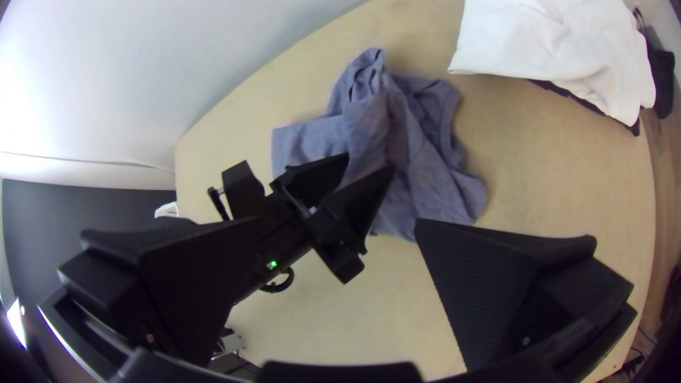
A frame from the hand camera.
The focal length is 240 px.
(1) At what distance from the camera does the shirt at column 425, row 170 appear in cm?
Solution: 27.6
(2) camera to the spot at column 377, row 28 distance pls
(in cm)
Solution: 35.0
(3) For this photo, is the spot at column 298, row 69 or the spot at column 381, row 107 closer to the camera?
Solution: spot at column 381, row 107
(4) The spot at column 470, row 229 — depth in cm?
Solution: 7.1
(5) Where along the depth axis is the spot at column 213, row 180, counting from the camera in cm?
Solution: 58.9
(6) What is the depth value of the spot at column 468, row 118 in cm?
Solution: 27.3
(7) distance camera the spot at column 435, row 206
(in cm)
Solution: 27.7
